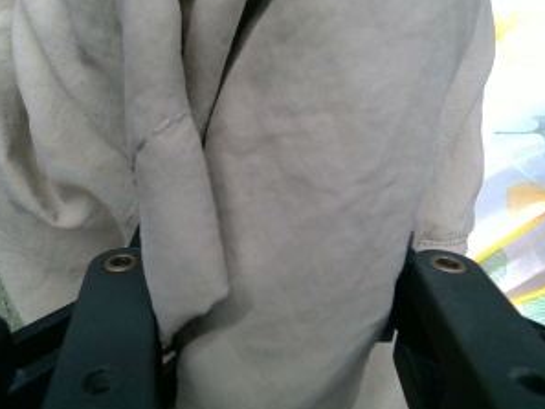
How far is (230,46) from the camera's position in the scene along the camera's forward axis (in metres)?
0.07

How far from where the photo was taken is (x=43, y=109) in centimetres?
9.0

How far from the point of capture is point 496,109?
412mm

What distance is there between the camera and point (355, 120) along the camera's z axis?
0.209ft

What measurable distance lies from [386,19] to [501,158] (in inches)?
15.25

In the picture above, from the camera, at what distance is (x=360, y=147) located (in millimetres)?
65

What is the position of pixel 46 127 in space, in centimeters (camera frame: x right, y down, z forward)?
(-5.4, -1.9, 9.0)

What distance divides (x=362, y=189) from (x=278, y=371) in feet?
0.11

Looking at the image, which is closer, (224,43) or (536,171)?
(224,43)

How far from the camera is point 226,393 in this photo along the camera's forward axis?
0.223 feet

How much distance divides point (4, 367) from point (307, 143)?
2.27 inches

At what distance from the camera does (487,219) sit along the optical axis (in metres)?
0.37

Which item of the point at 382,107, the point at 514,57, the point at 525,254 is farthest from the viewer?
the point at 514,57

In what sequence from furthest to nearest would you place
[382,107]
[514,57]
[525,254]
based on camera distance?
[514,57]
[525,254]
[382,107]

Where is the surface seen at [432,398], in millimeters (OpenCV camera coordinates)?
(28, 34, 72)

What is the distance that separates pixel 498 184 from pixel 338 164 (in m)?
0.38

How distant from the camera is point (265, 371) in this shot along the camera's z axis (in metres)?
0.07

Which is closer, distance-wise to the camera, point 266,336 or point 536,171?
point 266,336

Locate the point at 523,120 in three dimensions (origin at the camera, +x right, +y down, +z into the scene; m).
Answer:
(0.244, -0.083, 0.412)

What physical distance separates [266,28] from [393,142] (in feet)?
0.09

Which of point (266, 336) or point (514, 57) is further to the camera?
point (514, 57)

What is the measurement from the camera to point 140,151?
6.3cm
